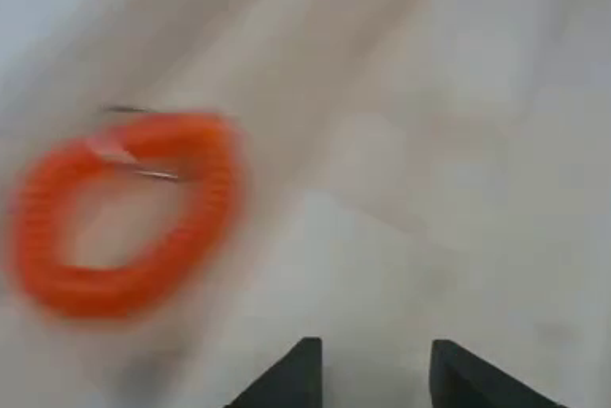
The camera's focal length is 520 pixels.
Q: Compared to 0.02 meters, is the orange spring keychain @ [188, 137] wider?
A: yes
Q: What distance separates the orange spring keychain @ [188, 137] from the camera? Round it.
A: 13 centimeters, roughly.
